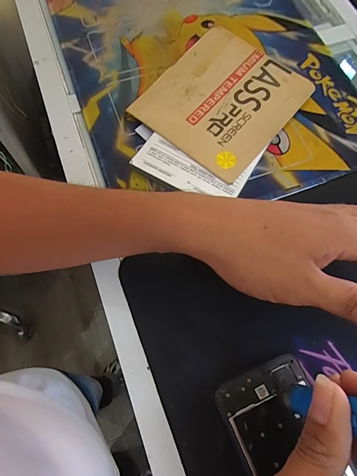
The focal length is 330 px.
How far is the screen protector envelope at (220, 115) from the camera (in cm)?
35.6
